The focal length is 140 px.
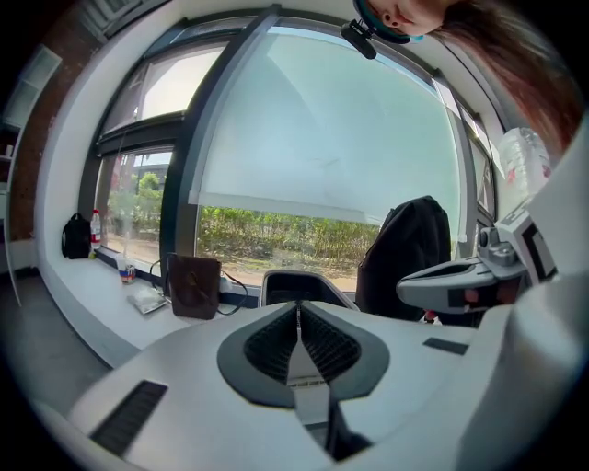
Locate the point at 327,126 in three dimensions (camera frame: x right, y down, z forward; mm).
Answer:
(135, -464, 505)

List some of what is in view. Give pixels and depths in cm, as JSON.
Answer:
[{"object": "container", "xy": [296, 284], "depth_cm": 39.2}]

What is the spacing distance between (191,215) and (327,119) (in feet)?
2.251

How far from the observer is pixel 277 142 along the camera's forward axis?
489mm

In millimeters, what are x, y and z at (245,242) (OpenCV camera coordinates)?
(-201, 34, 534)

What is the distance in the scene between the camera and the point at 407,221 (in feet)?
1.125

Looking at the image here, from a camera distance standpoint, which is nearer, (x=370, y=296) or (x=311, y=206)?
(x=370, y=296)

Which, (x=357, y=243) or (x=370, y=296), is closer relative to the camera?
(x=370, y=296)

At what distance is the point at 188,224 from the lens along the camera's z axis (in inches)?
16.97

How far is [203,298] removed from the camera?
0.349 metres

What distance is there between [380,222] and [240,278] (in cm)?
64.9

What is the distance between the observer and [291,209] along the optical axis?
0.515 metres

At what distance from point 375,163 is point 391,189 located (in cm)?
14.0

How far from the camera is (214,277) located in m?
0.374

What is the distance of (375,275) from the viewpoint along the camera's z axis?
398 mm

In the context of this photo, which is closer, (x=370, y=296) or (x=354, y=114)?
(x=370, y=296)

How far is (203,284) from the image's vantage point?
1.165 feet

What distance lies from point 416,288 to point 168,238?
0.593m
